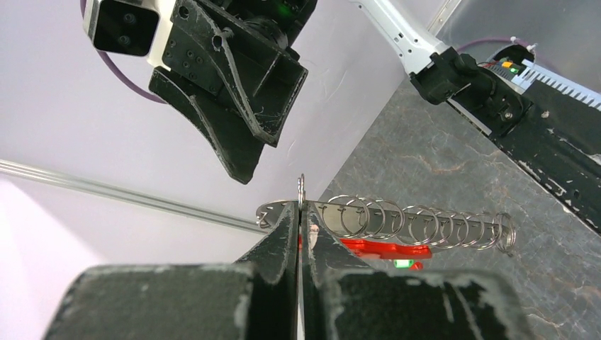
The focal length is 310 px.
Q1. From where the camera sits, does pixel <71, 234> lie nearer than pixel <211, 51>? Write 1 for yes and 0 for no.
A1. 0

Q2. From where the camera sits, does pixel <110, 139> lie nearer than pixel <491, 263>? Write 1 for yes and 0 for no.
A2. 0

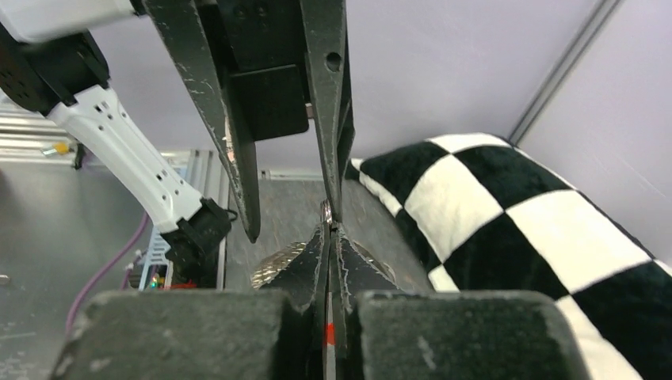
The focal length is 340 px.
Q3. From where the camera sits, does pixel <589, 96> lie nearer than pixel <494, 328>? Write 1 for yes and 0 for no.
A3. 0

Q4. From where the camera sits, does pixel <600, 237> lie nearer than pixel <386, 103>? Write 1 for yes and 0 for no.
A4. 1

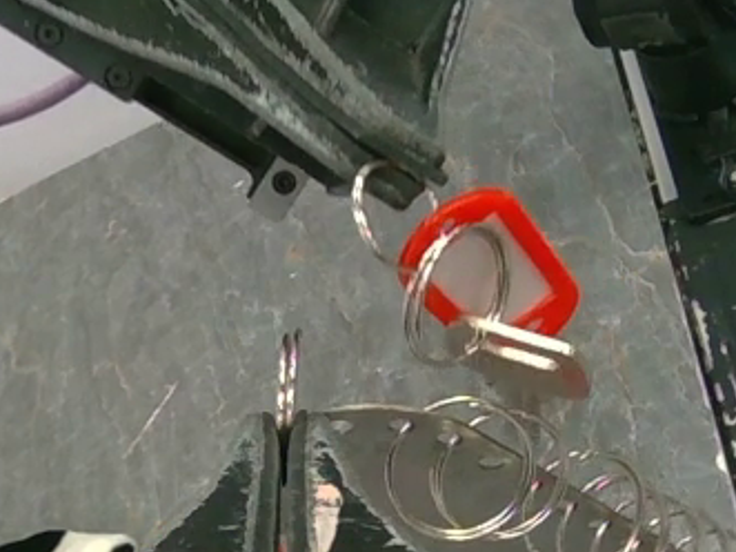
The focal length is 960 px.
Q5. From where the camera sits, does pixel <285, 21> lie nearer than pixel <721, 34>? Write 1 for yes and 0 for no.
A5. 1

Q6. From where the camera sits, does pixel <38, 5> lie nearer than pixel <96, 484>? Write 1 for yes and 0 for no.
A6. 1

